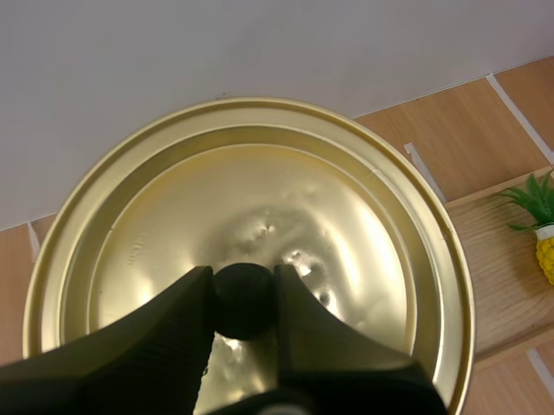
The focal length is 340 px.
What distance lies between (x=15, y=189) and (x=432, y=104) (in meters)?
0.498

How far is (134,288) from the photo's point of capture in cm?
14.3

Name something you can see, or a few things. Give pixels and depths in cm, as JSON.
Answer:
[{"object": "lid", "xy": [252, 234], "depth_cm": 14.9}, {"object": "pineapple", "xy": [541, 225], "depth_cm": 34.6}]

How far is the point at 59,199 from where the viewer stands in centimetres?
36.6

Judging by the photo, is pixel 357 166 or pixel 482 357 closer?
pixel 357 166

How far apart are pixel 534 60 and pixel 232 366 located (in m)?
0.594

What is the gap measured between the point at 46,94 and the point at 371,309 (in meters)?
0.263

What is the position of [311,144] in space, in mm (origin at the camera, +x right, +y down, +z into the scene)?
(13, -28, 152)

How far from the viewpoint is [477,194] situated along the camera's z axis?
383 mm

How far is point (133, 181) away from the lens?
0.147 metres

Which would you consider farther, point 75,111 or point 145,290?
point 75,111

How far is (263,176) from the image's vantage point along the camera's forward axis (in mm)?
154

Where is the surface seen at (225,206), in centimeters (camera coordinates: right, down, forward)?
(-2.6, 0.0, 15.1)

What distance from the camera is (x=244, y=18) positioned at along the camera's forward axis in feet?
0.806

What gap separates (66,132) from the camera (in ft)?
0.927

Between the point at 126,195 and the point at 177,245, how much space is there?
3.1cm

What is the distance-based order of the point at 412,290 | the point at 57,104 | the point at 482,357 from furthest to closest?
the point at 482,357
the point at 57,104
the point at 412,290

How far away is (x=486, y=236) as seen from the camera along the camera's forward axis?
37.9 cm
